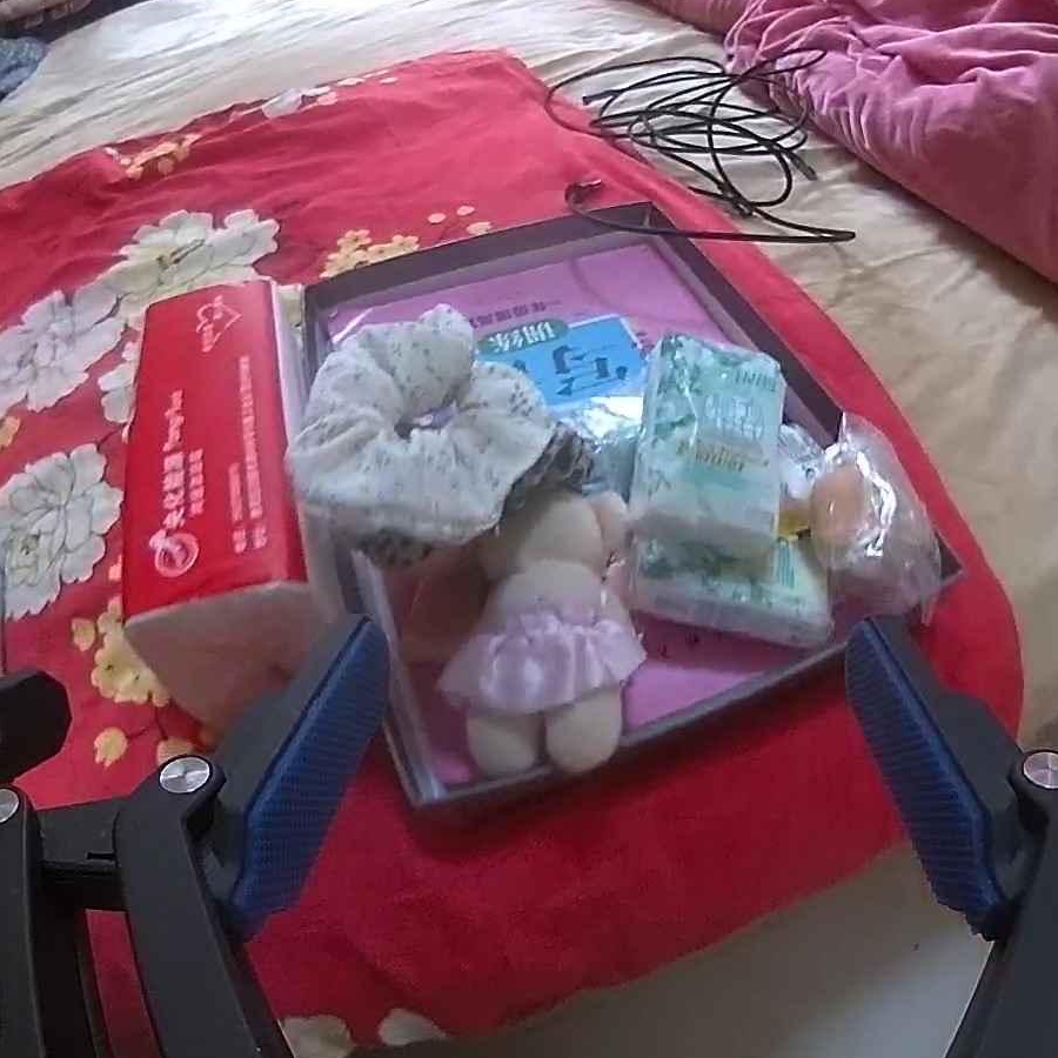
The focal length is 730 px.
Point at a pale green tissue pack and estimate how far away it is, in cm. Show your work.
Position in the image: (707, 477)
Edge pixels: (639, 437), (778, 455)
Size in pixels = sqrt((778 - 639)^2 + (455 - 437)^2) = 140 px
True size: about 5.2 cm
Depth = focal length * true size / size in pixels = 730 * 5.2 / 140 = 27.1 cm
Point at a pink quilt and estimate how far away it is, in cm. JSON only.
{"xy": [1046, 53], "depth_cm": 39.7}
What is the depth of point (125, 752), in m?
0.223
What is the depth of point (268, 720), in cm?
8.5
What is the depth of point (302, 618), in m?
0.220
